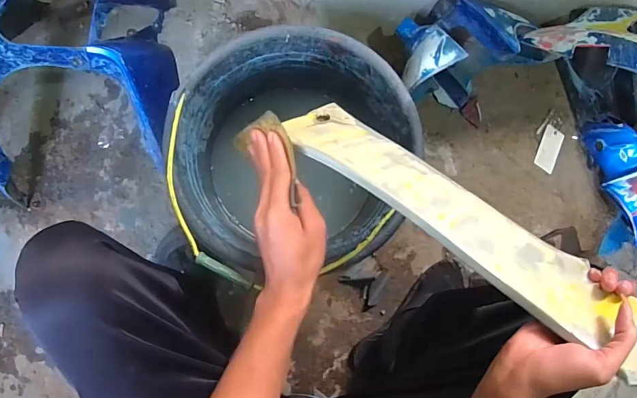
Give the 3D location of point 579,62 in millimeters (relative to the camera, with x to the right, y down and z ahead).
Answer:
(624, -295, 794)

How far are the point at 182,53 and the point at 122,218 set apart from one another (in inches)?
14.12

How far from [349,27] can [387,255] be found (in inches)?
16.80

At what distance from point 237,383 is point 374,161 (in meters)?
0.248

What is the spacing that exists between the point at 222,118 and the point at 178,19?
33.7 cm

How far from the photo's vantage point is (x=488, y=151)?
795 millimetres

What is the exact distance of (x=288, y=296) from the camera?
40.0cm

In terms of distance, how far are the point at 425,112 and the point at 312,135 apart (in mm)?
436

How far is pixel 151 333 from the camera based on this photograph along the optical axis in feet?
1.068

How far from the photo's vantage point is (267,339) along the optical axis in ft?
1.265

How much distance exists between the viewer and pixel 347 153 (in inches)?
16.01

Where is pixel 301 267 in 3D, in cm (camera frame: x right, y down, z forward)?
(-1.6, 6.6, 40.3)

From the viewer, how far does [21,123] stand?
732 millimetres

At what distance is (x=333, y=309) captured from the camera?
2.449ft

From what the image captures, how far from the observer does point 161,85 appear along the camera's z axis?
58.9 centimetres

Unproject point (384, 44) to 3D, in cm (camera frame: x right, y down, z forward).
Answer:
(14.0, -30.3, 78.8)

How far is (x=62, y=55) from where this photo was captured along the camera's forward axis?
19.16 inches

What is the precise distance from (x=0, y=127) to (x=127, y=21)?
0.385m
